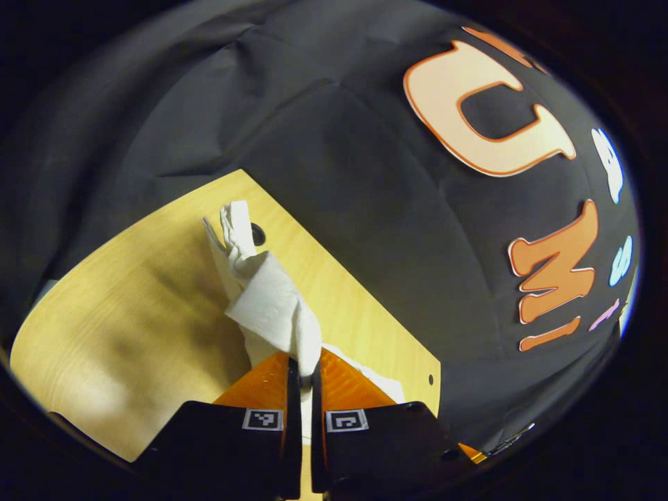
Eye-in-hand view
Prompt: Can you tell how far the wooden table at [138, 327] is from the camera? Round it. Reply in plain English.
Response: Roughly 0.20 m from the viewpoint.

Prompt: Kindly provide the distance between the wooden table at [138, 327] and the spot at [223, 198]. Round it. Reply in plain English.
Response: About 0.37 m apart.

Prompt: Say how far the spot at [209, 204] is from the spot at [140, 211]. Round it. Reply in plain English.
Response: My estimate is 0.24 m.

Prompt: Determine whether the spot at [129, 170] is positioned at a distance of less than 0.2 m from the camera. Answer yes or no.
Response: no

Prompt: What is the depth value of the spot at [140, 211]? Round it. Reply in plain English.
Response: Looks like 0.42 m.

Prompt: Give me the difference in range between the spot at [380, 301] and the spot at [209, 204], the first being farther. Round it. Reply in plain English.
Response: Something like 0.31 m.

